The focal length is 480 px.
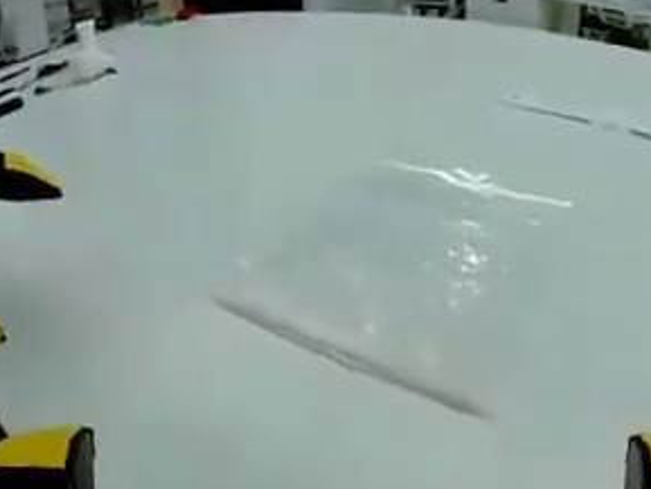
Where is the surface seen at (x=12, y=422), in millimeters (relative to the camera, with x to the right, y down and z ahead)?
(-170, 99, 205)

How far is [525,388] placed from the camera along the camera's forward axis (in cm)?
21.0

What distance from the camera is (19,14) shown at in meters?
4.450

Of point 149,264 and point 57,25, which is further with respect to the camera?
point 57,25

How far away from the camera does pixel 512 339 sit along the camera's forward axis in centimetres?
23.9

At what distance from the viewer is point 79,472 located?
0.295 feet

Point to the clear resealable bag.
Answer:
[399,273]

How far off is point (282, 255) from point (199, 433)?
141mm

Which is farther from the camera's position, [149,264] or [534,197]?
[534,197]

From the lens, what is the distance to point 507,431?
0.193m

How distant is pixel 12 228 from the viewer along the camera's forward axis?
0.372 m

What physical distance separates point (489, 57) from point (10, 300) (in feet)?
2.547

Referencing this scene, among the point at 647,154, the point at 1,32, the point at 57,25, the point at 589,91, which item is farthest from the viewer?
the point at 57,25

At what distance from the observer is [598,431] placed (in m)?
0.182

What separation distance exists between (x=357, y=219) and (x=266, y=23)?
1.027 meters

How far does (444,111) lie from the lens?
0.524 m

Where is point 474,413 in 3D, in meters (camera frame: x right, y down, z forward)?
(0.067, 0.080, 0.204)

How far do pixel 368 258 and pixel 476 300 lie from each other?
0.077 m
